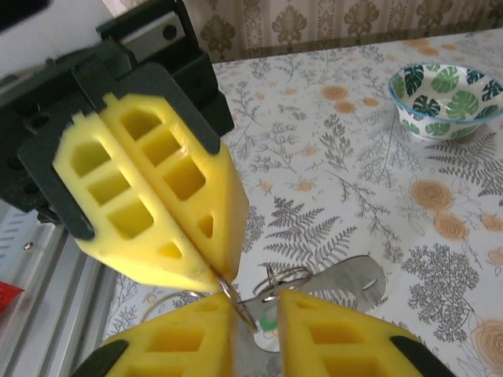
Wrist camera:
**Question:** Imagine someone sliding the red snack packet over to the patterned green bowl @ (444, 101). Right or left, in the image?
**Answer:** Right

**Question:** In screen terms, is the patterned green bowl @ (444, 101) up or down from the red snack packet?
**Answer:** Up

